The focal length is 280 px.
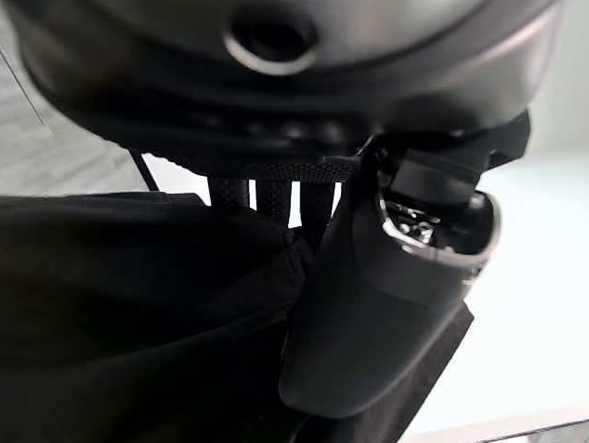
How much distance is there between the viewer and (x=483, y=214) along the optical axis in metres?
0.063

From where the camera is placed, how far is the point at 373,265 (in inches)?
2.32

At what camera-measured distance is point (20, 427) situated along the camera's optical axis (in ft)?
0.289

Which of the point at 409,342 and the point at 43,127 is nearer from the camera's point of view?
the point at 409,342

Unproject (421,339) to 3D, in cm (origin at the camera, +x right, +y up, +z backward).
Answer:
(3.0, -2.8, -6.5)

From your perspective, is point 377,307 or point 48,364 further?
point 48,364

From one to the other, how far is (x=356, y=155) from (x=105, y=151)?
4.253ft

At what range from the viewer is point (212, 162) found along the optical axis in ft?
0.264

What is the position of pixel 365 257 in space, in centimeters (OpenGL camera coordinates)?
(1.5, -0.8, -6.0)

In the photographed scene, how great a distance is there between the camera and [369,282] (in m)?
0.060

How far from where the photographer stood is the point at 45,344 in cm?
10.3

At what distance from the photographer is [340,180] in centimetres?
9.3

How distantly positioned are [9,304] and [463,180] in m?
0.158

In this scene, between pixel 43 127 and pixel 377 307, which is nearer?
pixel 377 307

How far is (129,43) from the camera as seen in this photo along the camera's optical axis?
0.138 ft

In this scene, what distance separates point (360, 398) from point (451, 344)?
0.046 m

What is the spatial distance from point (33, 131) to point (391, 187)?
1.152 meters

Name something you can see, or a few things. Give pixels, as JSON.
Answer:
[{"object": "black cloth", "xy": [137, 315]}]
